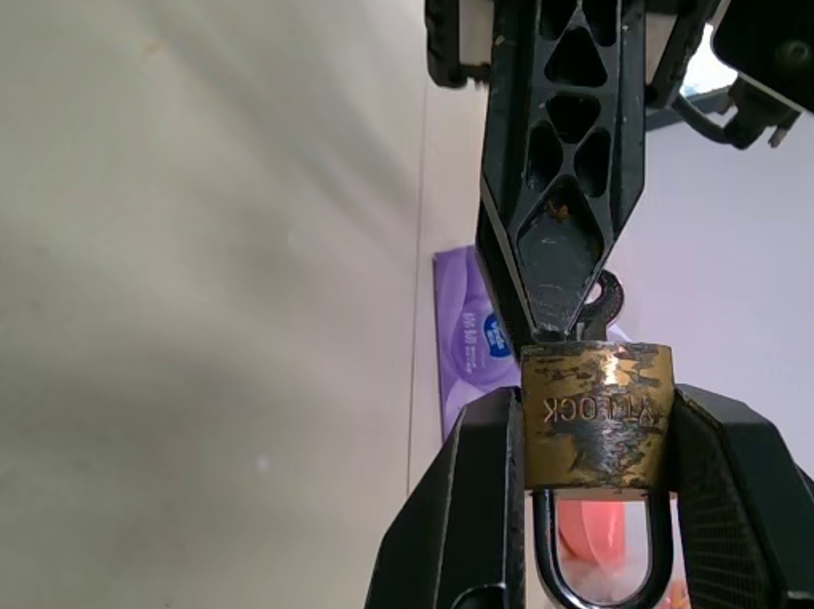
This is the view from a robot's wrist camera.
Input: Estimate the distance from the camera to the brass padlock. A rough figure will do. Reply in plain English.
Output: From the lens, the brass padlock is about 4 in away.
